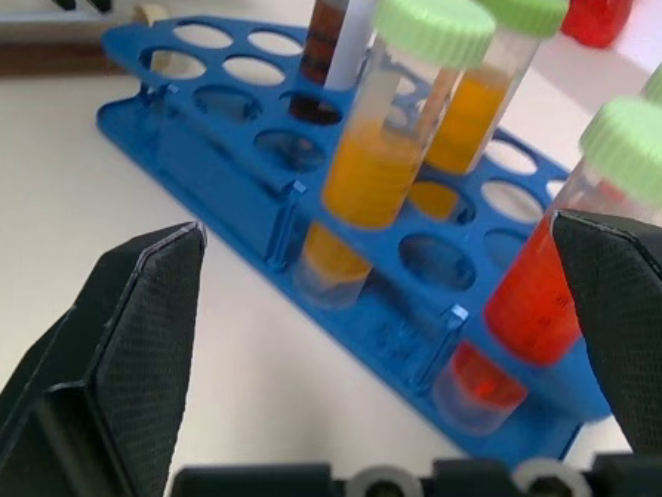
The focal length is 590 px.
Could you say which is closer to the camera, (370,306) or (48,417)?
(48,417)

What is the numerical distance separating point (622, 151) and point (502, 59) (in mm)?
92

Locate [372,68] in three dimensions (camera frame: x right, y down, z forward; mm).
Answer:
(12, -51, 165)

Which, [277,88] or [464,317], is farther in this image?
[277,88]

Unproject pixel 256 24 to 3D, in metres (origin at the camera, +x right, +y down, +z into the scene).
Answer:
(-0.038, -0.114, 0.294)

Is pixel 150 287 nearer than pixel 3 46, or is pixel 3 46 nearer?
pixel 150 287

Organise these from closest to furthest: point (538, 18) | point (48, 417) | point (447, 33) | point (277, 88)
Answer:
point (48, 417) < point (447, 33) < point (538, 18) < point (277, 88)

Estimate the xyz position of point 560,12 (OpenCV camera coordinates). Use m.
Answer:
(0.080, -0.082, 0.199)

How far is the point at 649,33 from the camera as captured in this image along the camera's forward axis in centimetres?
59.9

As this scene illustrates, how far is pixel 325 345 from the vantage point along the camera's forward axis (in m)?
0.228

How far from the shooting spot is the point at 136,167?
0.875 ft

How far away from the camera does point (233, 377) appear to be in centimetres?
20.6

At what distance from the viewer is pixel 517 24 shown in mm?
201

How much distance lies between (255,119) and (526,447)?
0.529ft

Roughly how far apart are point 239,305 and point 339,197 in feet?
0.213

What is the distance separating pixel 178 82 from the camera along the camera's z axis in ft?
0.784

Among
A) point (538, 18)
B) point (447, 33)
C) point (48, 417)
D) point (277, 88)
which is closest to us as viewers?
point (48, 417)

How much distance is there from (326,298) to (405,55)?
101mm

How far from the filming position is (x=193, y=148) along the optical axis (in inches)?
9.34

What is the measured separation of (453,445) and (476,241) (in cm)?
7.5

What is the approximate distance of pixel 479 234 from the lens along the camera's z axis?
219 mm

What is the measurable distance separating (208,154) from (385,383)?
0.372ft

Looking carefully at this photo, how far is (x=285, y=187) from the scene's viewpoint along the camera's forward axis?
0.209 m
